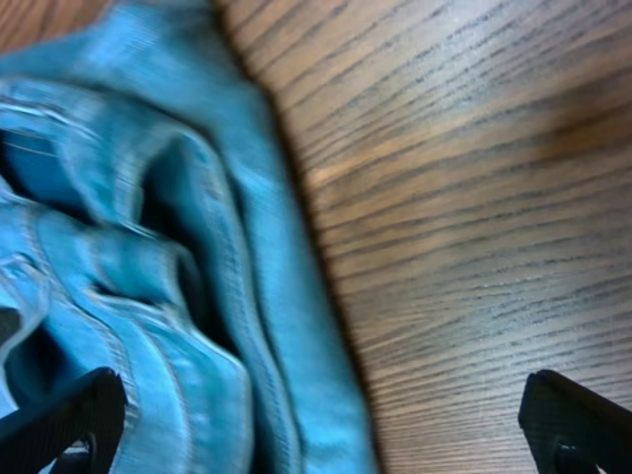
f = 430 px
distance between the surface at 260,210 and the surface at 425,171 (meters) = 0.07
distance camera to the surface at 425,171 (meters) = 0.15
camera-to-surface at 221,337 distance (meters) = 0.19
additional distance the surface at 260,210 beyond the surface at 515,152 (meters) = 0.04
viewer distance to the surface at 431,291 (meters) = 0.16
